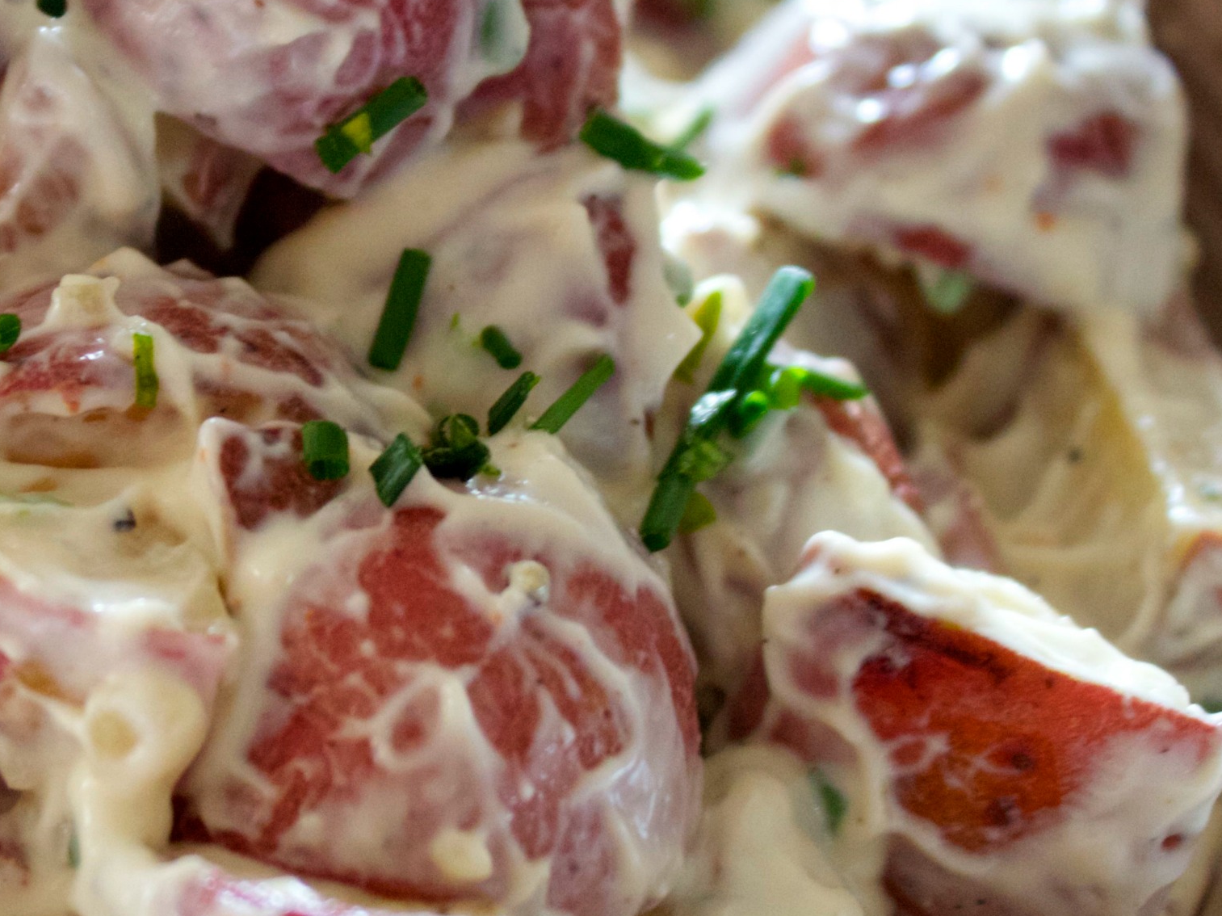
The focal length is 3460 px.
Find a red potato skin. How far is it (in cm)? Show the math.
Position in the image: (441, 764)
Endpoints: (216, 737), (699, 727)
Size in the image = √((699 − 216)² + (737 − 727)²) = 483 px
Physical size ≈ 3.4 cm
Distance = focal length × physical size ÷ size in the image = 3460 × 3.4 ÷ 483 = 24.4 cm
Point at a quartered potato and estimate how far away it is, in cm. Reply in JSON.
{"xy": [990, 770], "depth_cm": 26.0}
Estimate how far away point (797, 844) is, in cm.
25.9
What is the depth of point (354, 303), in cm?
27.6
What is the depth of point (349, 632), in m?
0.246
